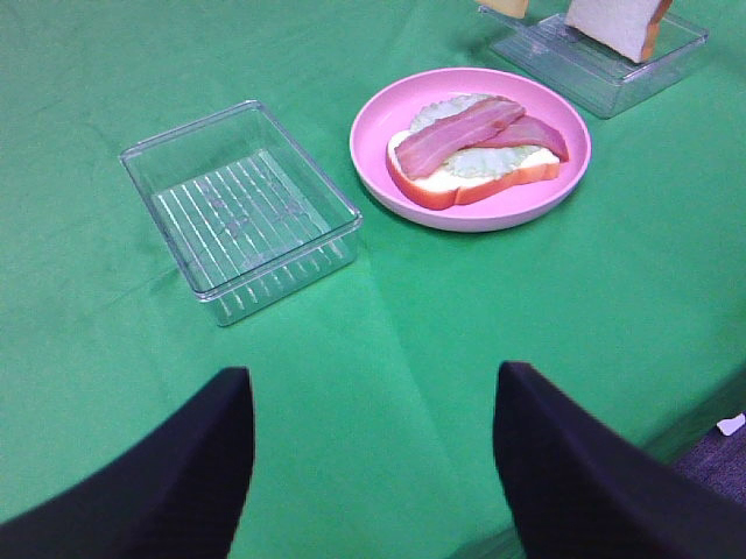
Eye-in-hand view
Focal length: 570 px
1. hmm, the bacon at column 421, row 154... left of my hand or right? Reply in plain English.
Right!
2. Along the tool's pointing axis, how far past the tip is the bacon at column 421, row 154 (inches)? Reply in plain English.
Close to 16 inches.
